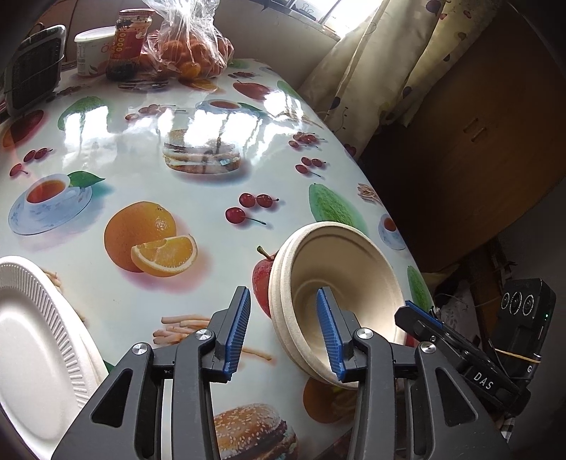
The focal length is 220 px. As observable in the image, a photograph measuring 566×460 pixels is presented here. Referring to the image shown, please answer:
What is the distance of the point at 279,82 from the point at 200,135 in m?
0.332

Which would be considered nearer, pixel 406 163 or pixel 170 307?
pixel 170 307

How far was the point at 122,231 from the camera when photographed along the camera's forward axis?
0.143 meters

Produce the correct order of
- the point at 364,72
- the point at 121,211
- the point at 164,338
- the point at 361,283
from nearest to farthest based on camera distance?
the point at 164,338 → the point at 121,211 → the point at 361,283 → the point at 364,72

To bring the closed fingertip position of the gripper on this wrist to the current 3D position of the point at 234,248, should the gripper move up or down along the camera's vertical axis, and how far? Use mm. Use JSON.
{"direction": "up", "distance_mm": 26}

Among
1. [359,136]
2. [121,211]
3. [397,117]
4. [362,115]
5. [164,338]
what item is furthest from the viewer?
[397,117]

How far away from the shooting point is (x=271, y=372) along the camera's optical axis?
0.493 ft

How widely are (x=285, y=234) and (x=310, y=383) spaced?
149 mm

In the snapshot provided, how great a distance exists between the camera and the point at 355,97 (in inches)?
18.92

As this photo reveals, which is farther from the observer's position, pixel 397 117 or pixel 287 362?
pixel 397 117

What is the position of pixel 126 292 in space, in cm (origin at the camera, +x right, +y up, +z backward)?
(-11.3, -4.0, -12.6)

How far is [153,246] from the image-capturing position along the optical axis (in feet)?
0.502

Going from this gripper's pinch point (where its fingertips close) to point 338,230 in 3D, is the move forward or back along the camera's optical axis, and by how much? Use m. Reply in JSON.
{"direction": "forward", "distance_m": 0.039}

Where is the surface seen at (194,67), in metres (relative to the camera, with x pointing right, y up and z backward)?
(-0.157, 0.307, -0.279)

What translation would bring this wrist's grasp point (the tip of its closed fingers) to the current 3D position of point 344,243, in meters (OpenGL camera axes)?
(0.053, 0.030, -0.048)

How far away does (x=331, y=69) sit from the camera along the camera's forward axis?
55.8 cm

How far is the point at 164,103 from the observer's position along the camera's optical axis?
0.782 ft

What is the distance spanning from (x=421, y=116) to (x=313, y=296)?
1.013 metres

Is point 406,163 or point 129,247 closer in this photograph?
point 129,247

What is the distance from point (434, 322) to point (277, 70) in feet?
2.584

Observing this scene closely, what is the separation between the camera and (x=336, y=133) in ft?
1.817

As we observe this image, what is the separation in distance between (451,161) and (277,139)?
830 millimetres

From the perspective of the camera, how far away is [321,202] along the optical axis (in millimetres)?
283

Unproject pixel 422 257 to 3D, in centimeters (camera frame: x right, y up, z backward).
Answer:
(65.0, -8.8, -85.3)

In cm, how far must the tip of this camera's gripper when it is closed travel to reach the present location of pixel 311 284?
5.6

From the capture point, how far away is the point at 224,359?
0.070 m

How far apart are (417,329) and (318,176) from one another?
0.244 m
